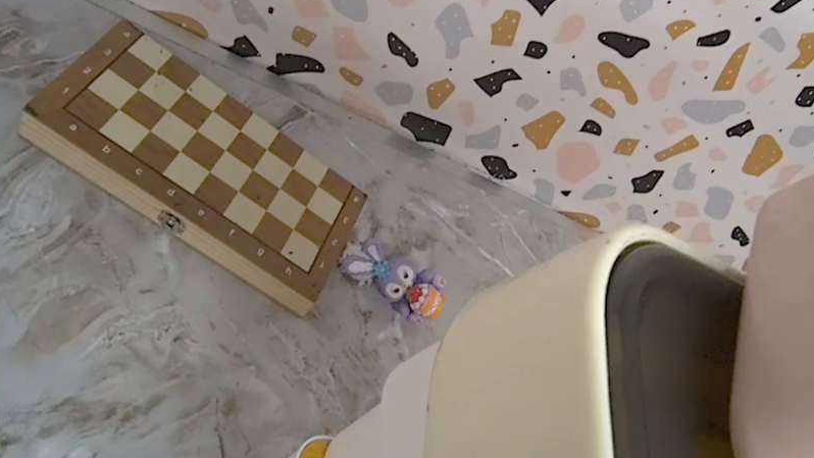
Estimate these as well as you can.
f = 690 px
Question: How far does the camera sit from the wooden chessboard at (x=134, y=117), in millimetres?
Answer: approx. 516 mm

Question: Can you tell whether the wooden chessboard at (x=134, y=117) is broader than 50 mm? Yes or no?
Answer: yes

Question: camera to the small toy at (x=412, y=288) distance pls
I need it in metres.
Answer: approx. 0.594 m

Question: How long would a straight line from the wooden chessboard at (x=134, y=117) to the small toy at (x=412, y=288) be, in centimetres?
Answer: approx. 25.2 cm

